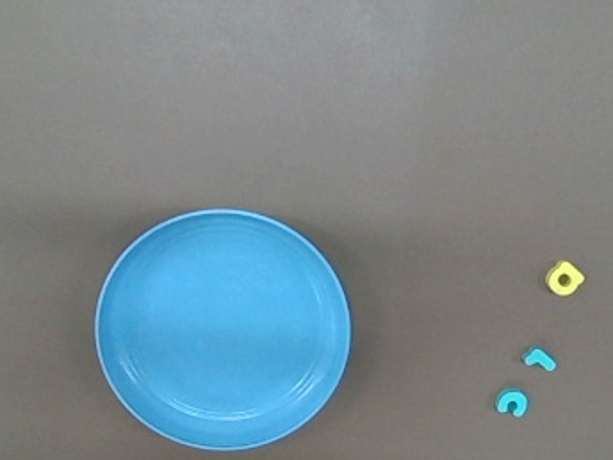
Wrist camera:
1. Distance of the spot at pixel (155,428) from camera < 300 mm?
no
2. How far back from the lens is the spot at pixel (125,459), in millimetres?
574 mm or so.
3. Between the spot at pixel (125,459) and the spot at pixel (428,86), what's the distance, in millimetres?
About 393 mm.
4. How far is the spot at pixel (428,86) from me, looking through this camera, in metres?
Its depth is about 0.532 m.
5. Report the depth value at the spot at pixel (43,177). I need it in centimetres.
Looks like 52.5 cm.
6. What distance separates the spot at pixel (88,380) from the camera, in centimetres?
The camera is 55.8 cm from the spot at pixel (88,380).
